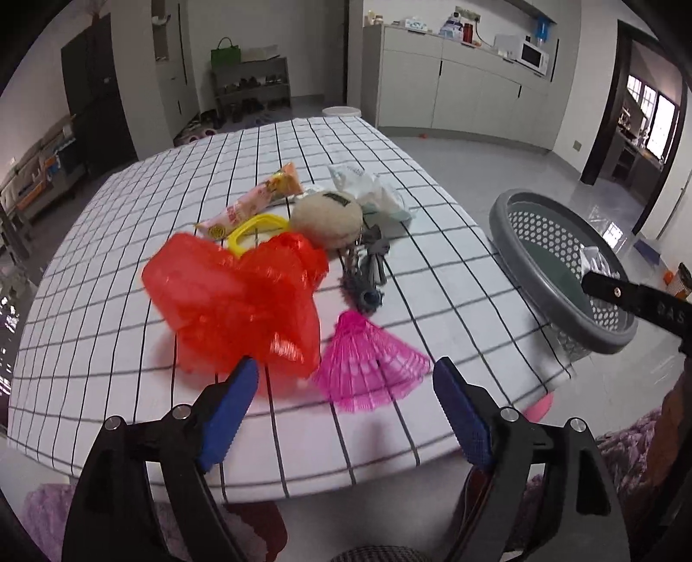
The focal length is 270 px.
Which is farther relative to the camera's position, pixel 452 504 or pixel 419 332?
pixel 452 504

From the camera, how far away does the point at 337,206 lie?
224 millimetres

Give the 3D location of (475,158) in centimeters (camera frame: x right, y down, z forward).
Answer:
(88.8, -90.0, 151.1)

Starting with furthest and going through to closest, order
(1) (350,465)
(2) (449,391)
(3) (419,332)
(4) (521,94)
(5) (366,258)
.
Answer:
(4) (521,94)
(5) (366,258)
(3) (419,332)
(1) (350,465)
(2) (449,391)

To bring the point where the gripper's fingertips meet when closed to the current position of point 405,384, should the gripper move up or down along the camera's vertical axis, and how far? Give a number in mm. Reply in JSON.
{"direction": "down", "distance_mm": 29}

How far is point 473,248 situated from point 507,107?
7.358 ft

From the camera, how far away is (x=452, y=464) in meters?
0.481

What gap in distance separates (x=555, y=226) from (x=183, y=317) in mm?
502

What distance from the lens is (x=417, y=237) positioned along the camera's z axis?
267mm

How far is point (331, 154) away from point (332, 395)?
37.7 cm

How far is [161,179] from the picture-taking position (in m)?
0.379

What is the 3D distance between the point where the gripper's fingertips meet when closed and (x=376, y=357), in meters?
0.052

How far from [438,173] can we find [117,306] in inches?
58.81

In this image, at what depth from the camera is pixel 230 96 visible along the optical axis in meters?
2.055

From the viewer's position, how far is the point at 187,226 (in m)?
0.280

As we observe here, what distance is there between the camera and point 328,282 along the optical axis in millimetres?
228

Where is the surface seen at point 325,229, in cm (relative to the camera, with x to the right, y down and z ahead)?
(-1.8, -5.0, 21.8)

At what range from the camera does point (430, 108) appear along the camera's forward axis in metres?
1.463

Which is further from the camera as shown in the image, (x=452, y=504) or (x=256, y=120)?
(x=256, y=120)

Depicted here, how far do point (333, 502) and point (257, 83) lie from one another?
3.135 metres

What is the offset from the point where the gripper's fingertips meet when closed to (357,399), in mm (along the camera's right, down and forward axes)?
(8, 36, 31)

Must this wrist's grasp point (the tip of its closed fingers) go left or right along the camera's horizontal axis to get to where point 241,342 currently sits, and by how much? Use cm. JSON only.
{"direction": "left", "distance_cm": 5.5}

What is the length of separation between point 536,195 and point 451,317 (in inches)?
11.33

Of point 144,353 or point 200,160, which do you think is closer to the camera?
point 144,353

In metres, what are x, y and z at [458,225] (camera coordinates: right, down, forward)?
(0.129, -0.073, 0.280)

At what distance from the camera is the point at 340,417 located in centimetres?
15.3

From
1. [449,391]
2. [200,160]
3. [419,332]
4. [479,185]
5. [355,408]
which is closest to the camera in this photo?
[449,391]
